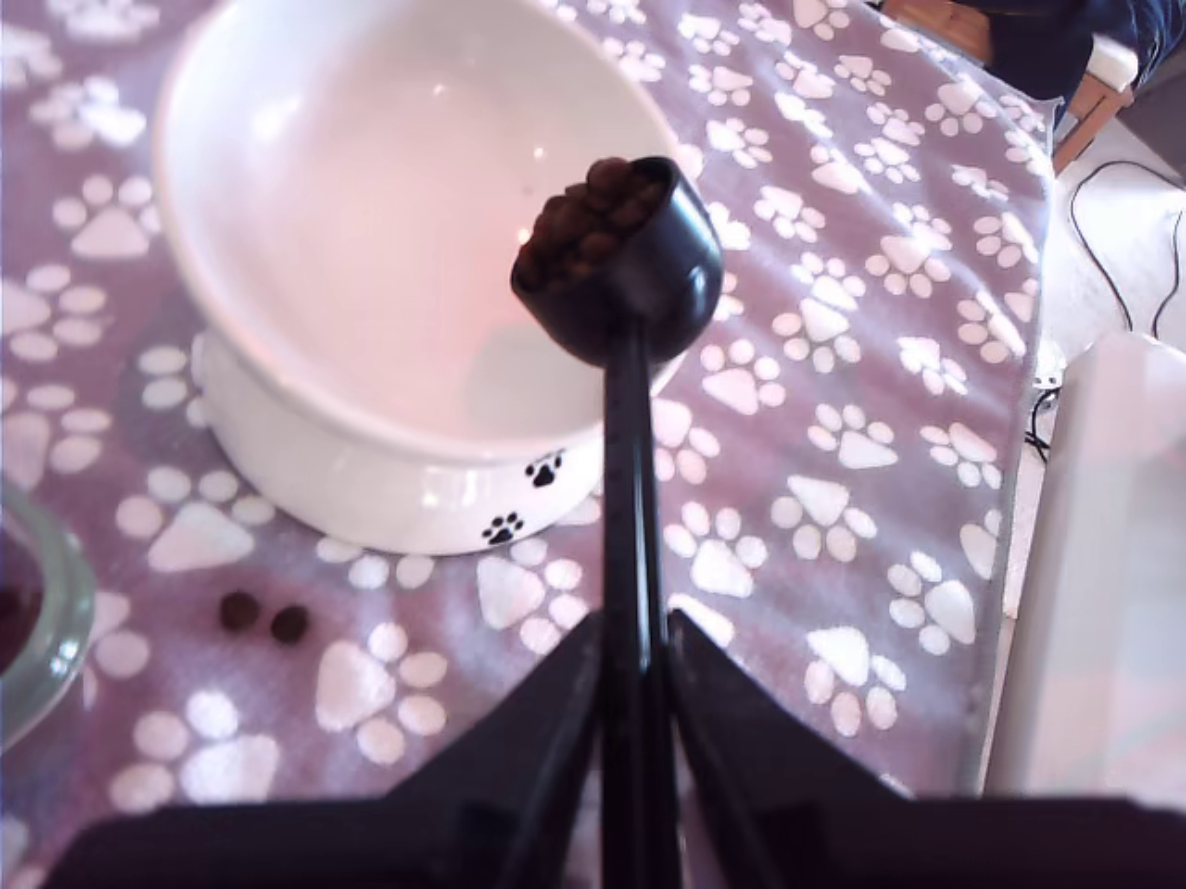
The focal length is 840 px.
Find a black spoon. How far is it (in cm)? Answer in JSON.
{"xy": [627, 315], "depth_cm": 17.3}
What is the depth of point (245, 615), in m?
0.196
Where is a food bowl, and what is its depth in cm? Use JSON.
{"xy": [364, 152], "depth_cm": 22.0}
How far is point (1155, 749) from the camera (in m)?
0.250
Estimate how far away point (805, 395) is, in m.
0.299
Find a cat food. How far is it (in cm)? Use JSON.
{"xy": [582, 226], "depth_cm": 18.3}
